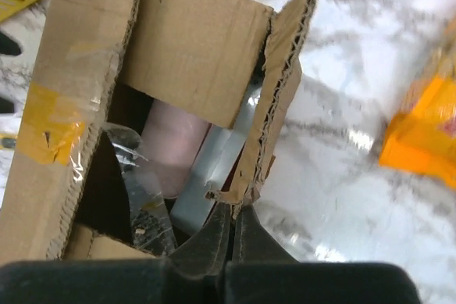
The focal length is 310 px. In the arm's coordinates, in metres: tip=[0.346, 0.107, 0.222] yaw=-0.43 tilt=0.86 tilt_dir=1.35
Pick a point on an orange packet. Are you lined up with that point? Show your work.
Orange packet: at (443, 132)
Going straight down, the gripper lands at: (287, 176)
Offset right in the picture ≈ 0.137 m
Offset up in the picture ≈ 0.042 m
Picture right, in the arm's axes = (cos(yaw), sin(yaw)) = (cos(-0.43), sin(-0.43)) = (0.909, -0.417)
Picture up, in the arm's axes = (-sin(yaw), cos(yaw)) = (0.417, 0.909)
Move = offset right × picture right + offset up × picture up = 0.137 × (0.909, -0.417) + 0.042 × (0.417, 0.909) = (0.142, -0.019) m
Target = tip + move = (0.346, 0.107) + (0.142, -0.019) = (0.488, 0.088) m
Length of the move = √(0.142² + (-0.019)²) = 0.143 m
Lined up (within 0.02 m)? 0.143 ≥ 0.02, so no
